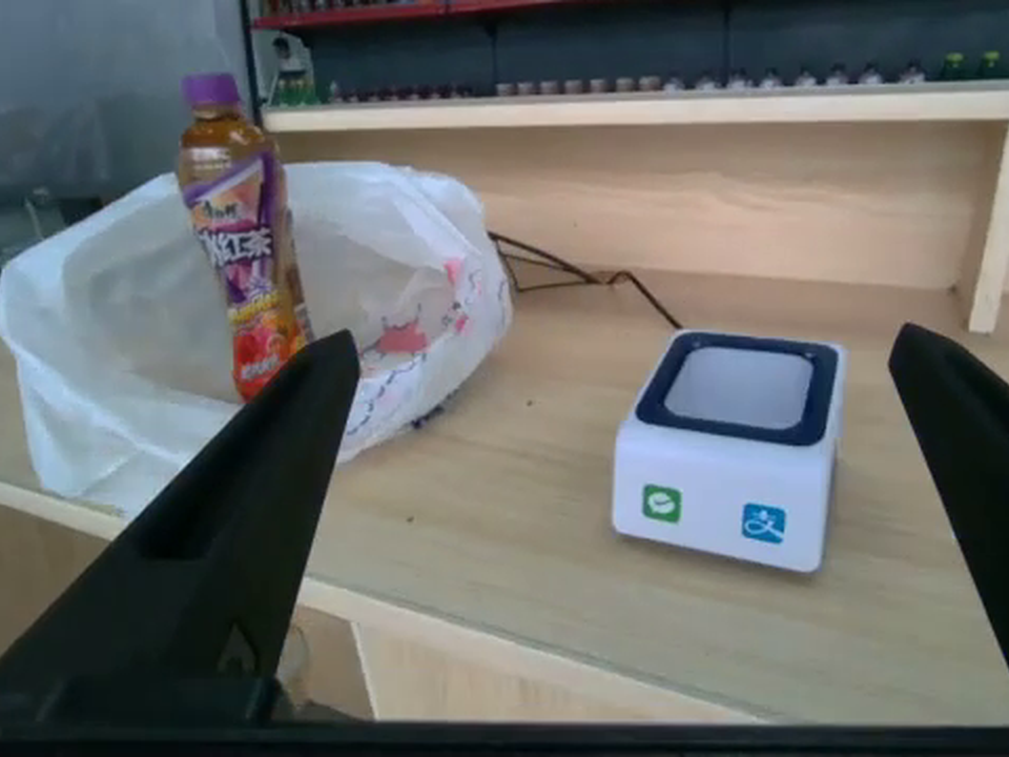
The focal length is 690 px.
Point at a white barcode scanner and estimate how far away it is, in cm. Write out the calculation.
Pixel: (736, 455)
Edges: (618, 432), (835, 460)
Apparent size = sqrt((835 - 618)^2 + (460 - 432)^2) = 219 px
Real size ≈ 9.2 cm
Depth = focal length * real size / apparent size = 690 * 9.2 / 219 = 29.0 cm
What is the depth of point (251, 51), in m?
0.713
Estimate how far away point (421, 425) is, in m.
0.454
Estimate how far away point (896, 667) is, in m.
0.257
